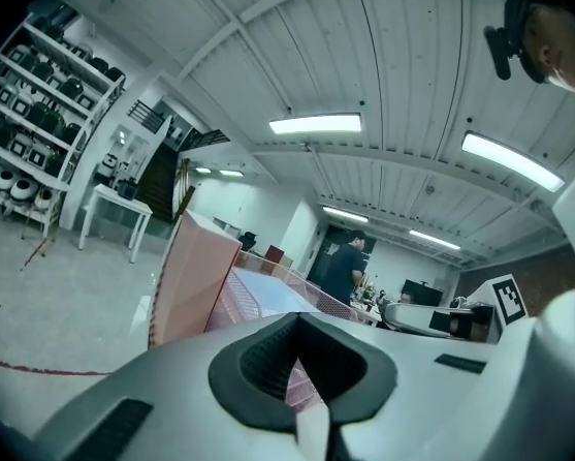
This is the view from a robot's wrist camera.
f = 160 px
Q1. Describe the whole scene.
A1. This is a wide-angle, tilted view of a large indoor workspace with a pale ribbed ceiling and bright rectangular lights. A dark gripper part and pale rounded surfaces fill the foreground, with a pinkish box-like object just beyond them. Shelves full of items and a white table are on the left, and someone stands in the background.

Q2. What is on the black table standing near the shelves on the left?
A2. The table is white, not black; a dark object is on it.

Q3. Tell me how much more distant pixel (434, 266) is than pixel (372, 194). Tell me briefly.
A3. Along the viewing axis, pixel (434, 266) lies beyond pixel (372, 194) by 0.51m.

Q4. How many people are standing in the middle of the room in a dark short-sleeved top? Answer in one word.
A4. One

Q5. What distance is pixel (409, 157) from the camera at? Tell me briefly.
A5. Measured from the camera, pixel (409, 157) is 1.64m away.

Q6. How much distance lies between the spot at (186, 281) and pixel (434, 266), point to point? Use a full sentence.
A6. The direct distance between the spot at (186, 281) and pixel (434, 266) works out to 5.81m.

Q7. What depth does the camera see the spot at (186, 281) at? Tell me briefly.
A7. From the lens, the spot at (186, 281) is about 0.16m away.

